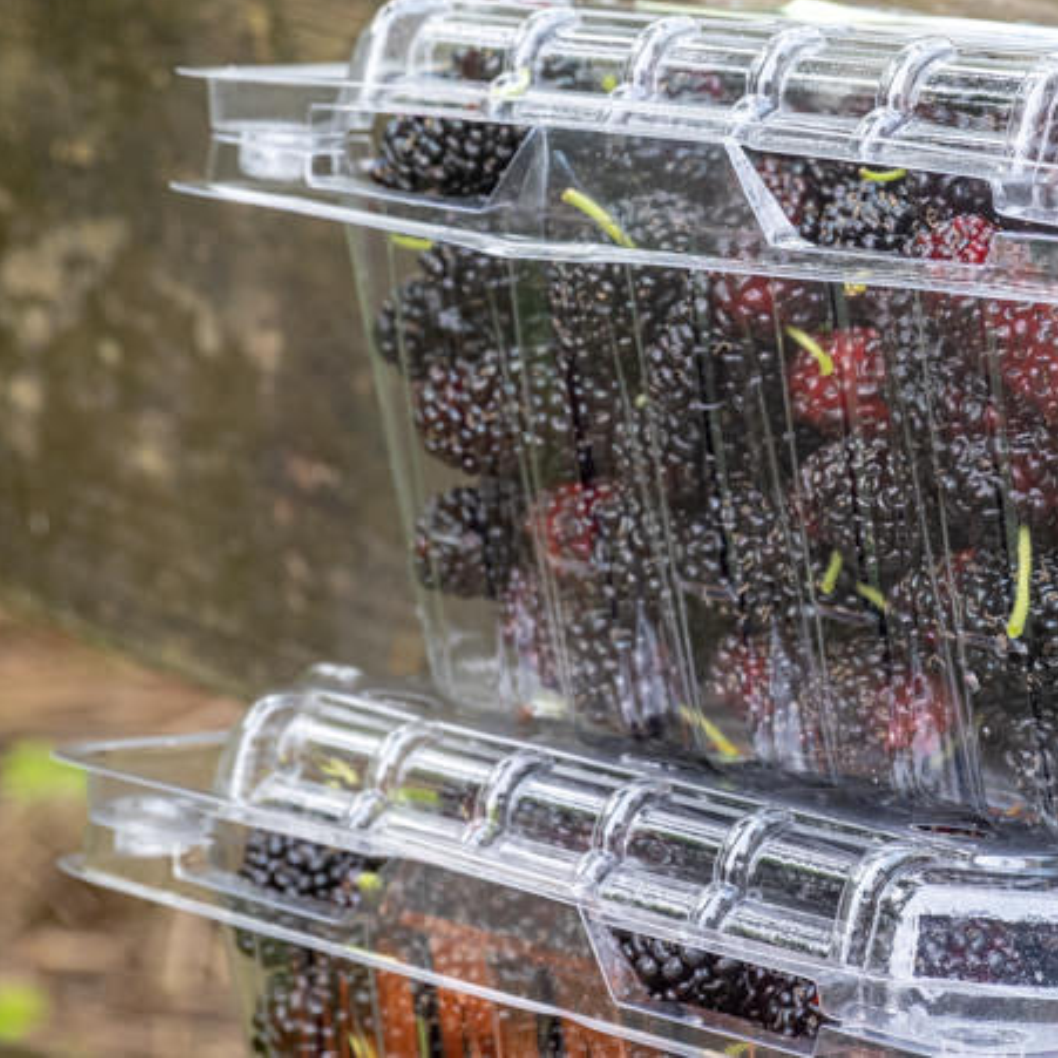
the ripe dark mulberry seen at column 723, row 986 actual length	2.4cm
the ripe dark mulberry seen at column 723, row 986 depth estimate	44.0cm
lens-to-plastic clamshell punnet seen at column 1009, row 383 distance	40.6cm
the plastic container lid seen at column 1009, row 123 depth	40.8cm
